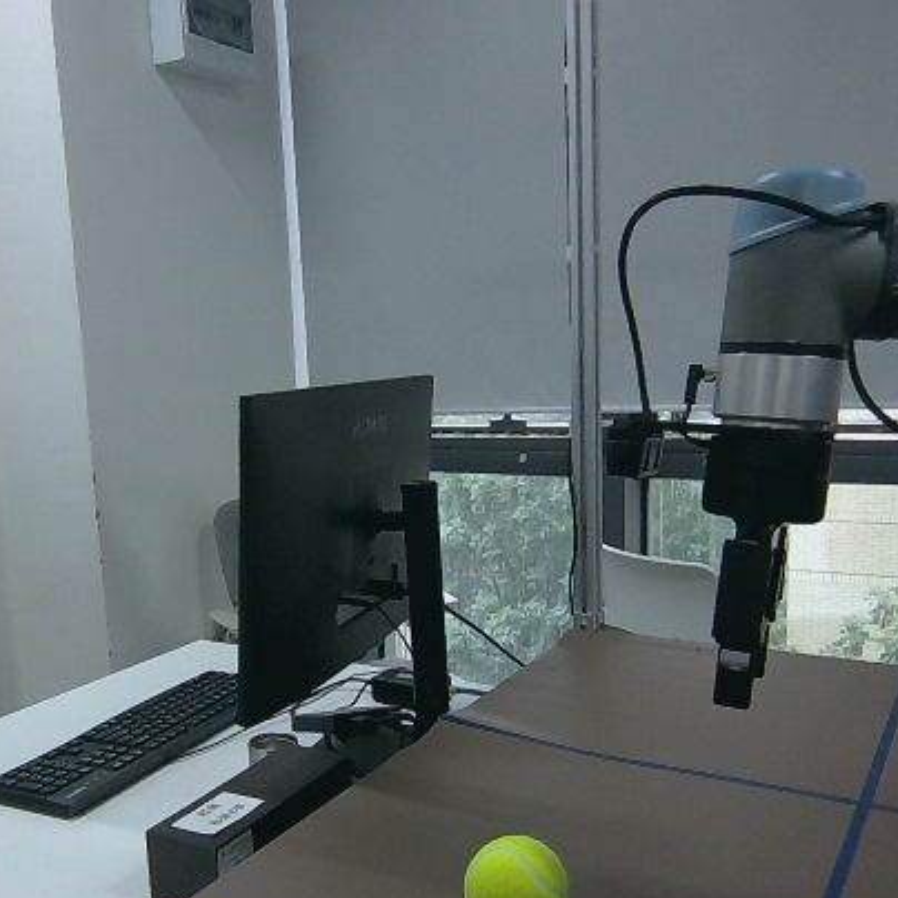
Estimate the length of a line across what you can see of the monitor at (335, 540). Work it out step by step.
Physical size ≈ 32.0 cm
Opposite edges: (335, 385), (335, 674)
Apparent size = 674 - 385 = 289 px
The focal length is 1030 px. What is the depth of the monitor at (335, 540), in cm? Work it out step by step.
Depth = focal length · physical size / apparent size = 1030 · 32.0 / 289 = 114.0 cm
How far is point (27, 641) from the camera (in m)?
2.519
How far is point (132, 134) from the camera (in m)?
2.365
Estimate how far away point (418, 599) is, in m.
1.191
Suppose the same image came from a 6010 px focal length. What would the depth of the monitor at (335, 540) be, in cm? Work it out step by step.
Depth = focal length · physical size / apparent size = 6010 · 32.0 / 289 = 665.5 cm
